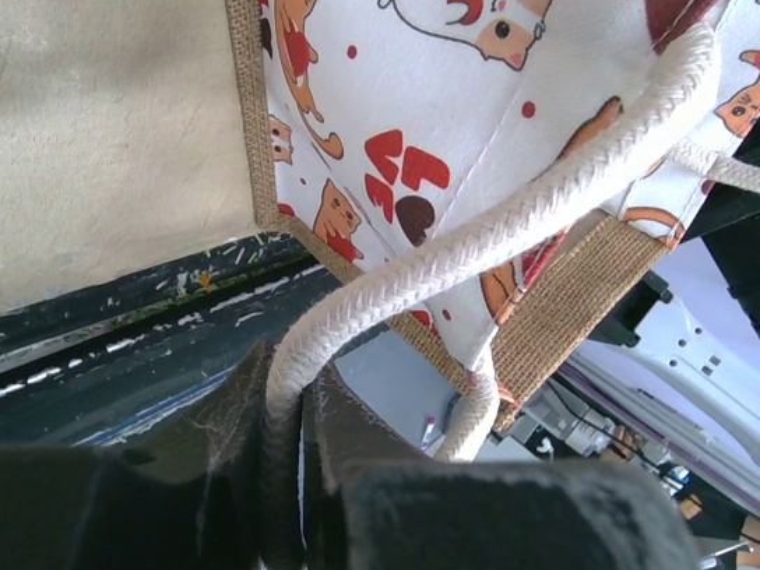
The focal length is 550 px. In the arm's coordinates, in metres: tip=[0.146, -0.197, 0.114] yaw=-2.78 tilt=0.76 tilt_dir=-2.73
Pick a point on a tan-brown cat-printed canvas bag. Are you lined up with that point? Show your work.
Tan-brown cat-printed canvas bag: at (435, 66)
Where the gripper would land if lowered vertically: (99, 177)
Offset right in the picture: about 0.052 m
Offset up in the picture: about 0.063 m
Picture right, in the arm's axes = (cos(yaw), sin(yaw)) = (cos(-2.78), sin(-2.78)) = (-0.935, -0.354)
Picture up, in the arm's axes = (-sin(yaw), cos(yaw)) = (0.354, -0.935)
Move = offset right * picture right + offset up * picture up = 0.052 * (-0.935, -0.354) + 0.063 * (0.354, -0.935) = (-0.026, -0.077) m
New position = tip + move = (0.146, -0.197) + (-0.026, -0.077) = (0.120, -0.274) m
Length of the move = sqrt((-0.026)^2 + (-0.077)^2) = 0.081 m
Lined up (within 0.02 m)? 0.081 >= 0.02, so no
